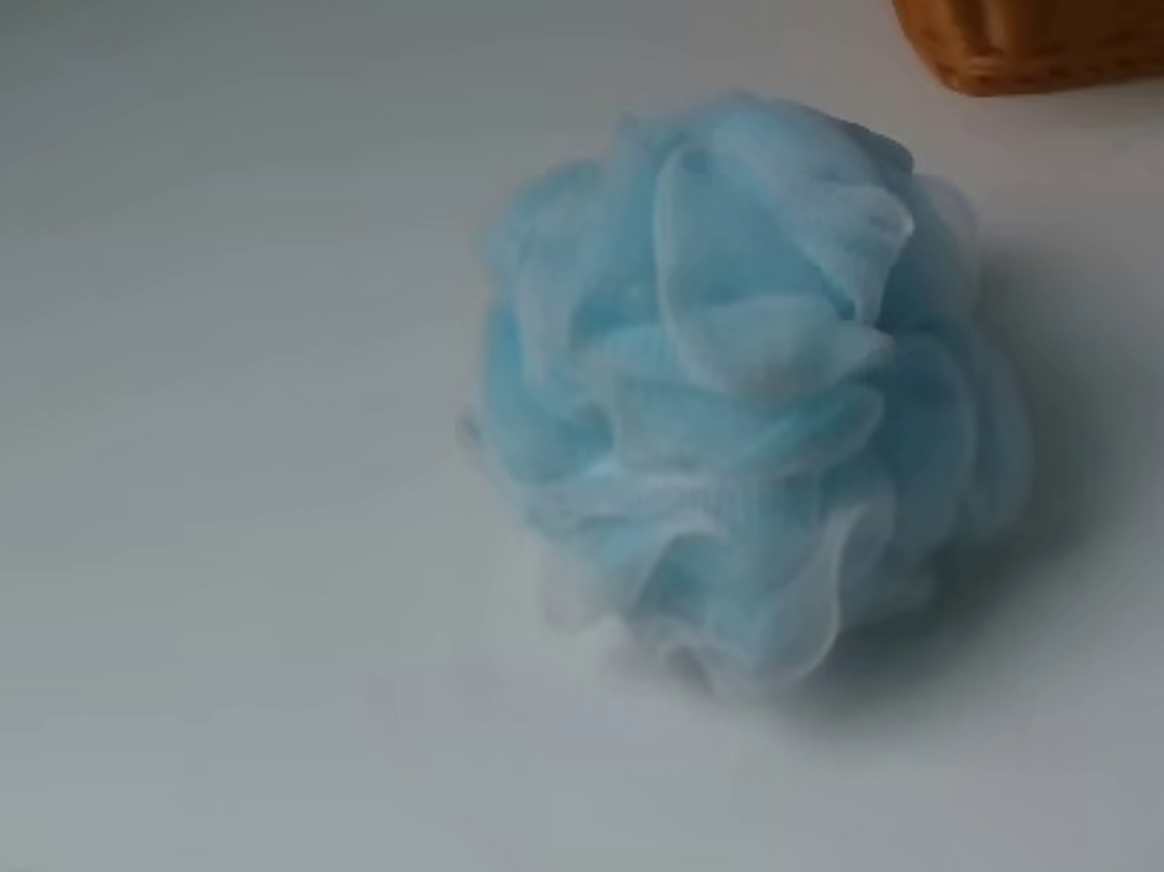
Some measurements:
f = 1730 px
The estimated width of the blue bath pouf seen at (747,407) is 12.8 cm.
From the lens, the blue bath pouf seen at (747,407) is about 39.4 cm away.
